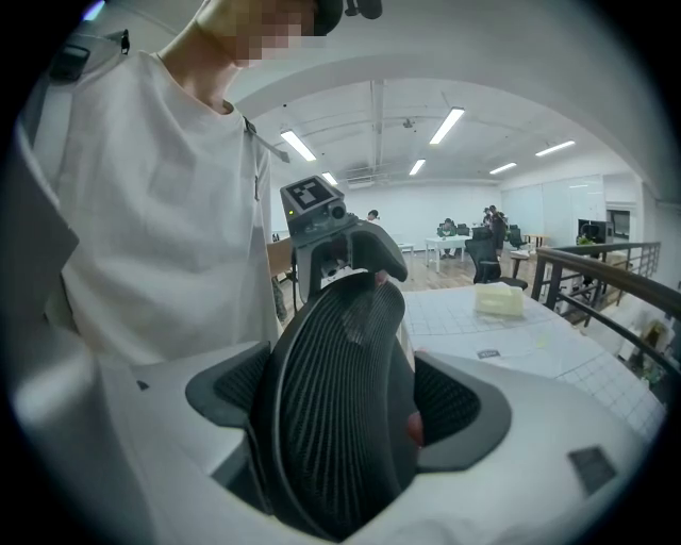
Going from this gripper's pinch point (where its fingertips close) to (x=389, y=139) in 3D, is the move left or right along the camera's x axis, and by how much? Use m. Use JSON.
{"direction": "right", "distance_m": 1.313}

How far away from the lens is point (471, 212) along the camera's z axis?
193.01 inches

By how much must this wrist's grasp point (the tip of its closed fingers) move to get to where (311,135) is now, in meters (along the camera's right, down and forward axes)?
(-0.662, -3.003, 2.818)

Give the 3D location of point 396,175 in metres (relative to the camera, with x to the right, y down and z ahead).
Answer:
(2.021, -3.476, 5.281)

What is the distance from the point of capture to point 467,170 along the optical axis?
454.1 cm

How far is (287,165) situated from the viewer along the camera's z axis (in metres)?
4.020

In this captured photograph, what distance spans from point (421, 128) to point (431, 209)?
2.922m

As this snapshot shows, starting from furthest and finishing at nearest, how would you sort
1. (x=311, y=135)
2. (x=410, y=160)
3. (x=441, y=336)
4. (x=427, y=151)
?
(x=410, y=160) → (x=427, y=151) → (x=311, y=135) → (x=441, y=336)

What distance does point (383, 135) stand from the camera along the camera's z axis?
3317 mm

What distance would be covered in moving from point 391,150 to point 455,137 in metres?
1.928

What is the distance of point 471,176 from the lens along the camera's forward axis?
180.21 inches

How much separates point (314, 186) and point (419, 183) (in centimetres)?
646.9

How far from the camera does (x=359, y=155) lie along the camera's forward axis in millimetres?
4263

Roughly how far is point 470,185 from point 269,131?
673.1 centimetres

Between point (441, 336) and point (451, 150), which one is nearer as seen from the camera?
point (441, 336)

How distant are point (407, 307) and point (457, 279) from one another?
2.852m

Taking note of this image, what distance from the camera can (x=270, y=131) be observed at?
93.26 inches

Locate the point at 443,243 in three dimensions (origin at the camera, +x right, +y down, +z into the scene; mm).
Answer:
(2258, -578, 3211)

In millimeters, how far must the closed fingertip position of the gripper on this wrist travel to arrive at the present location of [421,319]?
729

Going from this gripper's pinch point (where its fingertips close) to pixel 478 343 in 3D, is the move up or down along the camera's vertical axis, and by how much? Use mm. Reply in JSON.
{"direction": "down", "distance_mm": 227}

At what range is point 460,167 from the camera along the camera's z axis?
4574 millimetres

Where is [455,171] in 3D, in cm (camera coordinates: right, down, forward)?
(424.1, -361.3, 468.8)

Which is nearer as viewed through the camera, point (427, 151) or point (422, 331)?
point (422, 331)

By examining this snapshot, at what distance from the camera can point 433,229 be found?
17.550ft

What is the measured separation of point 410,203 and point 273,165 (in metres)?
4.648

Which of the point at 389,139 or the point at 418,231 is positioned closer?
the point at 389,139

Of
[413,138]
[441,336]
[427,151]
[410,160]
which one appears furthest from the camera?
[410,160]
